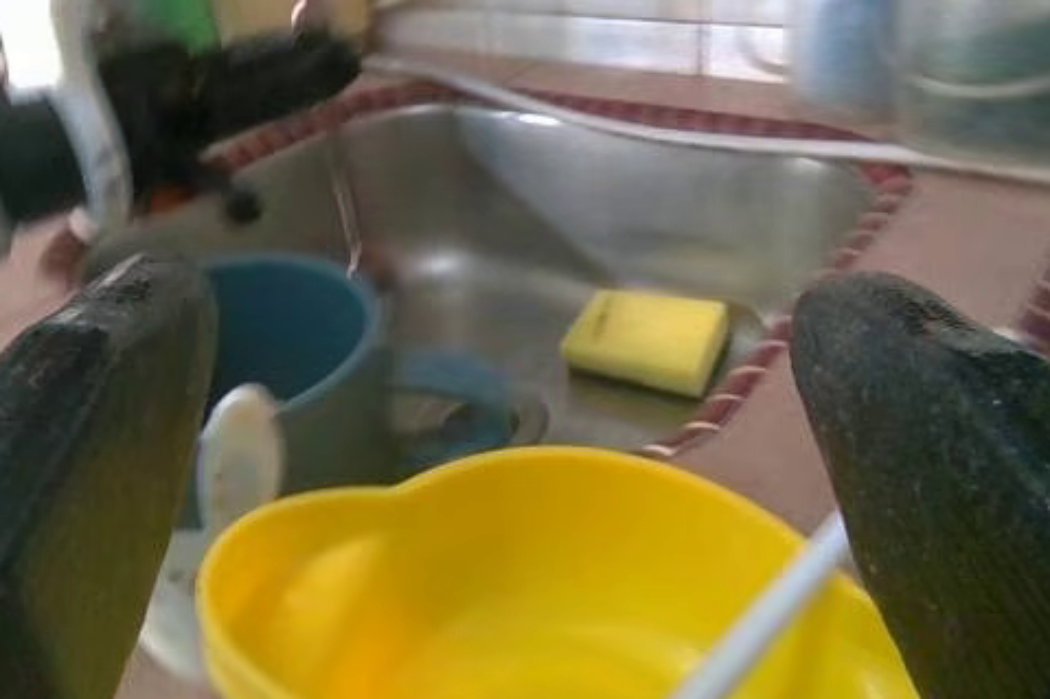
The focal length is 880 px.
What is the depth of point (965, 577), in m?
0.069
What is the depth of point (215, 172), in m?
0.314
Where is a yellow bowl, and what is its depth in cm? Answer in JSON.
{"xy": [472, 625], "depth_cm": 19.0}
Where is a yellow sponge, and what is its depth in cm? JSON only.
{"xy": [643, 338], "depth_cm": 57.7}
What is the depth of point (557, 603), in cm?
19.2
